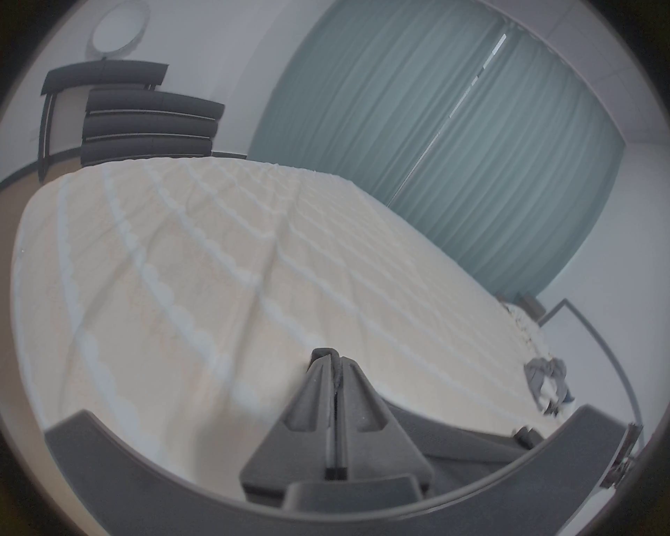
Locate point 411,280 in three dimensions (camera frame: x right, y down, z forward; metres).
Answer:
(0.183, 0.028, 0.411)

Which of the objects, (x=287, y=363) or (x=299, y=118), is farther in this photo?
(x=299, y=118)

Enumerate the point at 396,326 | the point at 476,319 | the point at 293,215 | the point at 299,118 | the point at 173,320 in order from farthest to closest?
the point at 299,118
the point at 476,319
the point at 293,215
the point at 396,326
the point at 173,320

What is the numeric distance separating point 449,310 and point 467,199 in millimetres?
1206

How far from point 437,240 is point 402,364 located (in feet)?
4.618

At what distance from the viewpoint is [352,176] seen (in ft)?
4.684

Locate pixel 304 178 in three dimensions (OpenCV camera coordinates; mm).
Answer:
(-107, -329, 616)

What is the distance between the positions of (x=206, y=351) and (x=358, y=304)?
0.186m

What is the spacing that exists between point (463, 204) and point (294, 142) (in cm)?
158.6

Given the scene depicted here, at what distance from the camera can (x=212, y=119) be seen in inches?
44.48

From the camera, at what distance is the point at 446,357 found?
25.6 centimetres

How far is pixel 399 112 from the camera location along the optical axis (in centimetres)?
108.4

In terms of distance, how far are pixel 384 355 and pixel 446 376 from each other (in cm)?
12.8

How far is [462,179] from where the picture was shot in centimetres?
110.1

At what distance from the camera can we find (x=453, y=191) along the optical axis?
1161 mm

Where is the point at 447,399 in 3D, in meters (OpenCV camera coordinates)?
(0.153, 0.177, 0.188)

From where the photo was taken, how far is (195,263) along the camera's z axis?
158 millimetres

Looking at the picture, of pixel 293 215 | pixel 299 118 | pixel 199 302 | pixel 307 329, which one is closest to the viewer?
pixel 199 302

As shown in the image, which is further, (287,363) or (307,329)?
(307,329)

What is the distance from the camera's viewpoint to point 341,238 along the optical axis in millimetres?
378

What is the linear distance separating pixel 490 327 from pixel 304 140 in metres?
1.896

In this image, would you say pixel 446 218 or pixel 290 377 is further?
pixel 446 218

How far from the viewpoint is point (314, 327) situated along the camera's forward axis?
181 mm
